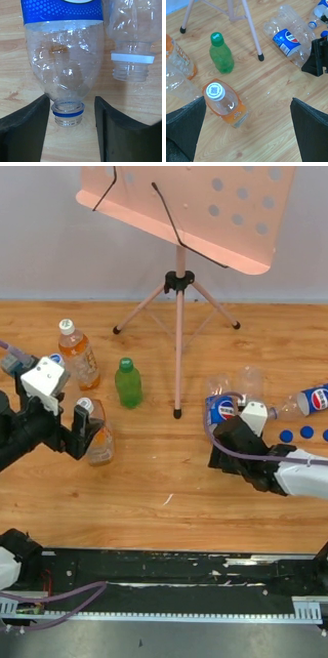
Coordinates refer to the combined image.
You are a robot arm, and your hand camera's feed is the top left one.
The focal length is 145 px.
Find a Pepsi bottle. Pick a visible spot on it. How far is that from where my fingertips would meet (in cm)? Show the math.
Where the fingertips would meet: pixel (71, 97), depth ≈ 14.9 cm
Pepsi bottle: pixel (64, 60), depth ≈ 10.7 cm
Ahead = object depth − fingertip depth = 10.7 − 14.9 = -4.2 cm
Right of the fingertips ≈ -0.4 cm
Down from the fingertips ≈ -3.2 cm
Straight-line distance = √(ahead² + right² + down²) = √((-4.2)² + (-0.4)² + (-3.2)²) = 5.3 cm
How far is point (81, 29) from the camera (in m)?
0.106
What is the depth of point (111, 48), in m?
0.144
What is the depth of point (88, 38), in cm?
10.9
